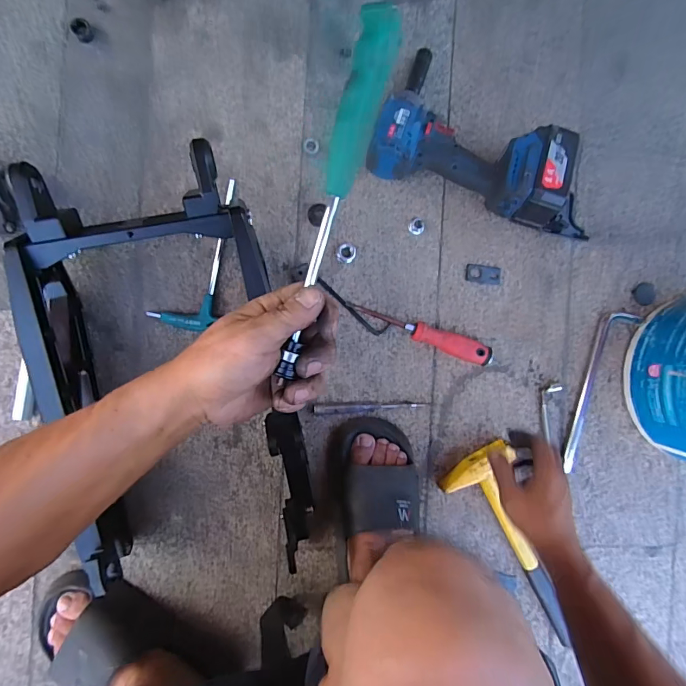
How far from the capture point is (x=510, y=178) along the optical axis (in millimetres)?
513

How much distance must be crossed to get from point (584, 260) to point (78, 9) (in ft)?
2.443

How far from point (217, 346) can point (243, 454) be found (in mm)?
327

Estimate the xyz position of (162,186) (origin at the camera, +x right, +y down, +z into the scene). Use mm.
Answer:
(-232, -202, 544)

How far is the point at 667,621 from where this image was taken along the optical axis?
25.26 inches

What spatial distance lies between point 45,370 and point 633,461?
0.778 meters

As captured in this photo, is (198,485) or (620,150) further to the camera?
(620,150)

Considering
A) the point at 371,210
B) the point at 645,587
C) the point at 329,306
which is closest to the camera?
the point at 329,306

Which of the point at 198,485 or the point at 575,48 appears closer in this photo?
the point at 198,485

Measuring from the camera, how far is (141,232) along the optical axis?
44.5cm

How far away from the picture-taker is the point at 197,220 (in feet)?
1.470

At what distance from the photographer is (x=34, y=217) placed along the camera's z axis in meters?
0.415

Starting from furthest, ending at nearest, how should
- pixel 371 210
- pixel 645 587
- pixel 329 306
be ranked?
pixel 645 587, pixel 371 210, pixel 329 306

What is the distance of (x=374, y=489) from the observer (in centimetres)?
52.8

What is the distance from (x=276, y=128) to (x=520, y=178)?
31.6cm

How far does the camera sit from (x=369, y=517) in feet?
1.691

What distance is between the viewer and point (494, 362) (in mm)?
605

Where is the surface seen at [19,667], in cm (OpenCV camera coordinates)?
(-39.6, 39.8, 51.8)

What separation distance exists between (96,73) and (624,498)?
929 mm

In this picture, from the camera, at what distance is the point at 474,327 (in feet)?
1.962

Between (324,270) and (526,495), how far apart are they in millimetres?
362

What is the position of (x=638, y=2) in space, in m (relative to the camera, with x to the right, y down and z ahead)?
(0.444, -0.511, 0.634)
